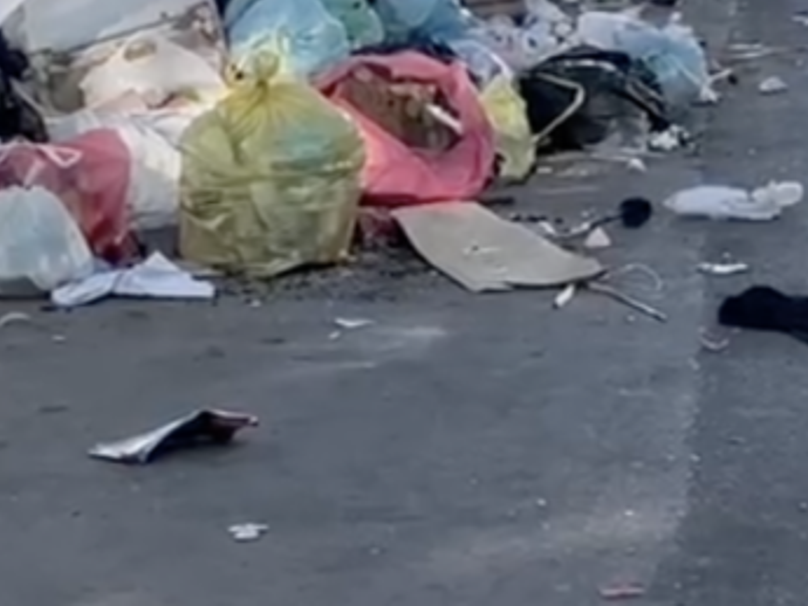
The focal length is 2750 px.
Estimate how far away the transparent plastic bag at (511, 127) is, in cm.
902.3
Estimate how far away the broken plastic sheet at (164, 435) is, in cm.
617.6
